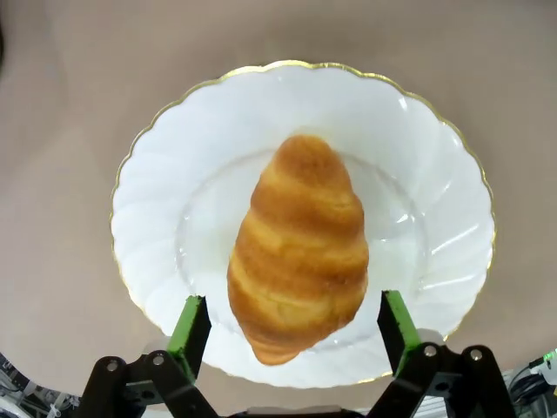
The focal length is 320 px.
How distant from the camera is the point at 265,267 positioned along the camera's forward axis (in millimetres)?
127

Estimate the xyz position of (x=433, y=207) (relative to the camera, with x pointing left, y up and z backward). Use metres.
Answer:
(-0.075, 0.004, -0.140)

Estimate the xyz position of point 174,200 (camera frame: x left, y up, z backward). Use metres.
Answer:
(0.054, 0.007, -0.156)

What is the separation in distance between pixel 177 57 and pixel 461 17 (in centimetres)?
13.4

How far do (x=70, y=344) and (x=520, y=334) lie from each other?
0.448 meters

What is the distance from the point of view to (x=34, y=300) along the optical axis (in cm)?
24.6

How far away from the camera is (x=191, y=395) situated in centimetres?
7.9

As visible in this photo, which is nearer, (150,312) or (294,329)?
(294,329)

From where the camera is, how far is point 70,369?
316 millimetres

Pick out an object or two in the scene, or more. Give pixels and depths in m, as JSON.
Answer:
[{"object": "plate", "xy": [157, 200], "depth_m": 0.156}, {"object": "bread", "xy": [298, 246], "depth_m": 0.122}]

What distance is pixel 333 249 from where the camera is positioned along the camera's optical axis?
124mm

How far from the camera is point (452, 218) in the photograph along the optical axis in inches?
5.52

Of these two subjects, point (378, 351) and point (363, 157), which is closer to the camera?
point (363, 157)

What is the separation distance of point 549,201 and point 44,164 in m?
0.323

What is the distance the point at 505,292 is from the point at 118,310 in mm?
295

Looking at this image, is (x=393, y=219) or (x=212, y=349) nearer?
(x=393, y=219)

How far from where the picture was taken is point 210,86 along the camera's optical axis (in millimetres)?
121

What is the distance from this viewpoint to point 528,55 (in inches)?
4.13
